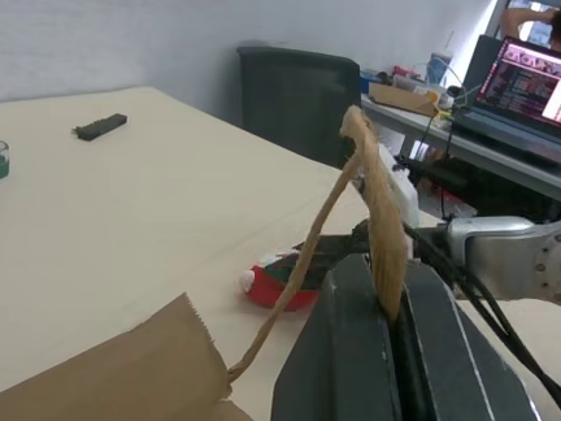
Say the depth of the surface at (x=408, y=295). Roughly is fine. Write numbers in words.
Seven centimetres.
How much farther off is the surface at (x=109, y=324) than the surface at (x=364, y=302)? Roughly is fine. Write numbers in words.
Thirty-one centimetres.
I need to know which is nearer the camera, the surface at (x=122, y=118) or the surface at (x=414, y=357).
The surface at (x=414, y=357).
